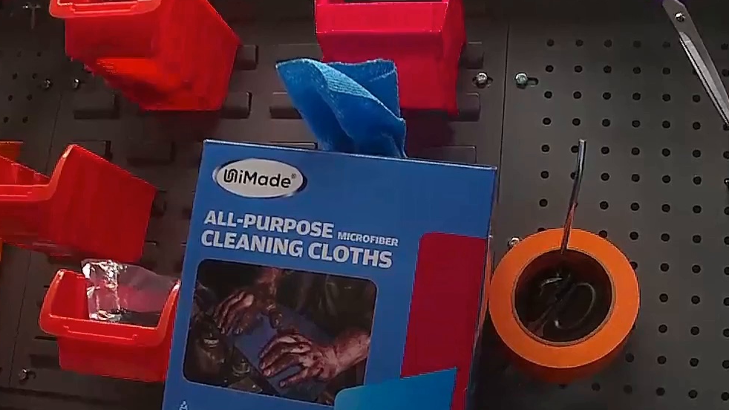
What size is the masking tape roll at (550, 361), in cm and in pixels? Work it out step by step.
Real size ≈ 11.6 cm
Opposite edges: (503, 343), (627, 259)
Size in the image = √((627 - 503)² + (343 - 259)²) = 150 px
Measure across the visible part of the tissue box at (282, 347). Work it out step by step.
Real size ≈ 17.9 cm
Opposite edges: (173, 330), (470, 377)
Size in the image = √((470 - 173)² + (377 - 330)²) = 301 px
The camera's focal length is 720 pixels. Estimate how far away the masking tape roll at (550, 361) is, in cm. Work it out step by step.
Distance from the camera = focal length × real size / size in the image = 720 × 11.6 / 150 = 55.7 cm
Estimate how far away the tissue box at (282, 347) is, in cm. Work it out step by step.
Distance from the camera = focal length × real size / size in the image = 720 × 17.9 / 301 = 42.8 cm
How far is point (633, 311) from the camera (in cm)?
53.2
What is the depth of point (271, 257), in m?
0.425
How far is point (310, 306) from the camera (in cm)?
41.7
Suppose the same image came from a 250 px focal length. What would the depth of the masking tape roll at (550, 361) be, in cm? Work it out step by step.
Distance from the camera = focal length × real size / size in the image = 250 × 11.6 / 150 = 19.3 cm
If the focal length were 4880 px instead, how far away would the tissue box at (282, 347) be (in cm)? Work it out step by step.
Distance from the camera = focal length × real size / size in the image = 4880 × 17.9 / 301 = 290.2 cm
